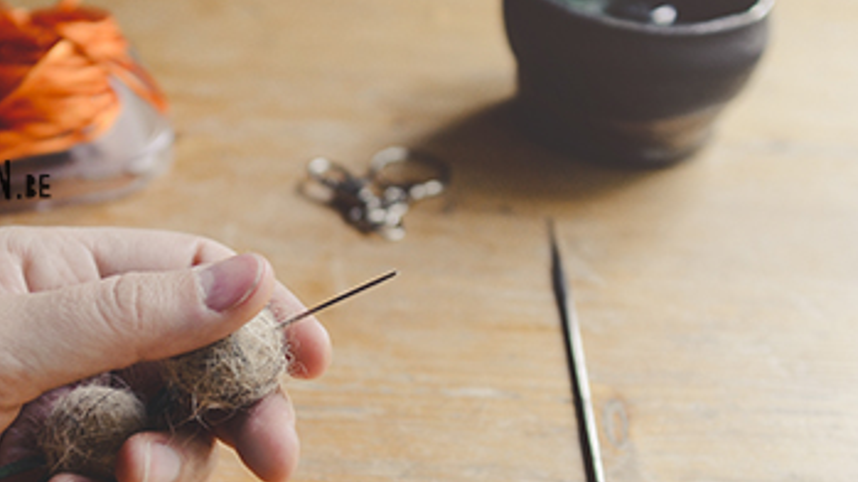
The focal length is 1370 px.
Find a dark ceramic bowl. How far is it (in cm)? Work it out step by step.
Position in the image: (630, 38)
Opposite edges: (505, 23), (760, 55)
Span in pixels = sqrt((760 - 505)^2 + (55 - 23)^2) = 257 px
Physical span: about 8.2 cm
Distance from the camera = focal length * physical span / span in pixels = 1370 * 8.2 / 257 = 43.7 cm
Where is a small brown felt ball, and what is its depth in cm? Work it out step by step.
Position in the image: (229, 370)
Opposite edges: (170, 394), (286, 343)
Span in pixels = sqrt((286 - 170)^2 + (394 - 343)^2) = 127 px
Physical span: about 2.8 cm
Distance from the camera = focal length * physical span / span in pixels = 1370 * 2.8 / 127 = 30.2 cm
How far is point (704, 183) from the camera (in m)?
0.452
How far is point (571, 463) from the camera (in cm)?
35.3
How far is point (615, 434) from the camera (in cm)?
36.1
